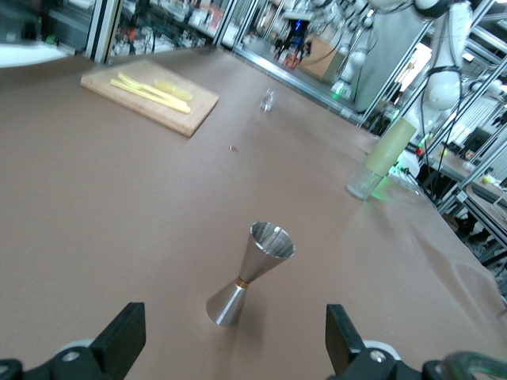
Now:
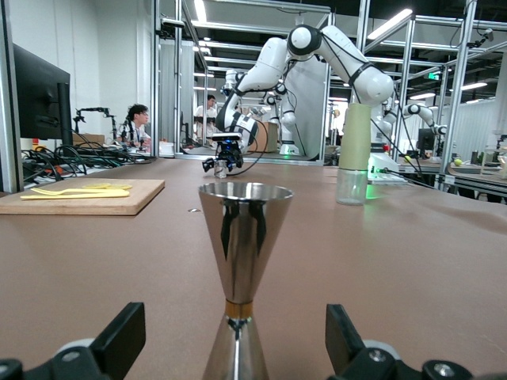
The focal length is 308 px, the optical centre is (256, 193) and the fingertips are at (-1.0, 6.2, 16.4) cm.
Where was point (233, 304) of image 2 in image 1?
[241, 280]
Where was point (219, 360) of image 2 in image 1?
[219, 301]
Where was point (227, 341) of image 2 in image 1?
[228, 295]
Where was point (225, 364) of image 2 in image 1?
[221, 304]
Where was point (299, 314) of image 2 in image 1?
[272, 281]
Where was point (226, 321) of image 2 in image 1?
[233, 285]
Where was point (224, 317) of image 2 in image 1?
[233, 282]
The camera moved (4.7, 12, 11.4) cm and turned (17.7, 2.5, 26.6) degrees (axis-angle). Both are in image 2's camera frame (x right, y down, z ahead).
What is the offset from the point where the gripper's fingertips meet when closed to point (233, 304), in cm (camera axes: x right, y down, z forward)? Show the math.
Match in image 1: (241, 280)
Lens distortion: small
With the camera's turn undone = (241, 280) rotated by (-17.7, -2.5, -26.6) degrees = (295, 393)
Parallax in y = 393 - 304 = 89 px
Pixels from centre = 393 - 193 = 200 px
Depth = (focal length · move down - pixels from centre · move ahead) / parallax = (308 · 12 - 200 · 11.4) / 89 = (3696 - 2280) / 89 = 1416 / 89 = 15.9 cm
Right of the camera = (x - centre x) · depth / focal length = (233 - 256) · 15.9 / 308 = -1.2 cm
Down from the camera = (y - centre y) · depth / focal length = (304 - 193) · 15.9 / 308 = 5.7 cm
From the fingertips = (right, down, depth) - fingertips = (-1.2, 5.7, 15.9) - (-1.0, 6.2, 16.4) = (-0.2, -0.5, -0.5) cm
If I closed now, would that point be between the fingertips? yes
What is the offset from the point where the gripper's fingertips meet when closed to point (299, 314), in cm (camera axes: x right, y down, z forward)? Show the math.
Match in image 1: (272, 281)
Lens distortion: small
With the camera's turn undone = (272, 281) rotated by (-17.7, -2.5, -26.6) degrees = (327, 377)
Parallax in y = 377 - 314 = 63 px
Pixels from centre = 377 - 193 = 184 px
Depth = (focal length · move down - pixels from centre · move ahead) / parallax = (308 · 12 - 184 · 11.4) / 63 = (3696 - 2097.6) / 63 = 1598.4 / 63 = 25.4 cm
Right of the camera = (x - centre x) · depth / focal length = (299 - 256) · 25.4 / 308 = 3.5 cm
Down from the camera = (y - centre y) · depth / focal length = (314 - 193) · 25.4 / 308 = 10.0 cm
From the fingertips = (right, down, depth) - fingertips = (3.5, 10.0, 25.4) - (-1.0, 6.2, 16.4) = (4.5, 3.8, 9.0) cm
If I closed now, would that point be between the fingertips? no
